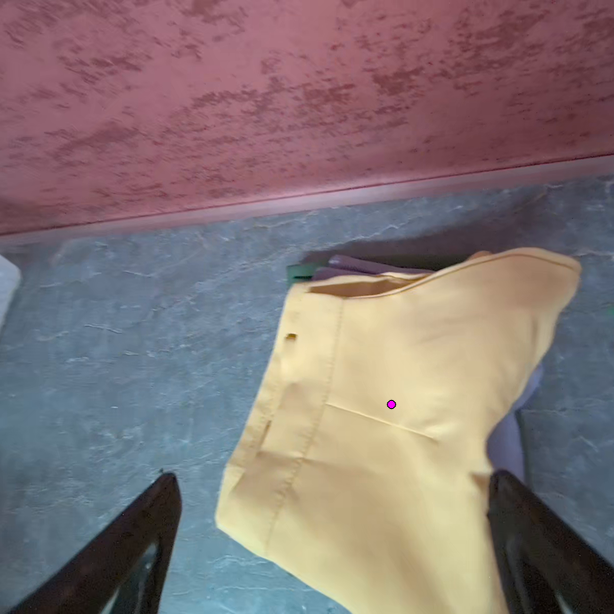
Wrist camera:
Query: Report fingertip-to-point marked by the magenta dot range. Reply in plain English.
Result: The distance separating the point marked by the magenta dot from the fingertips is 6.2 in.
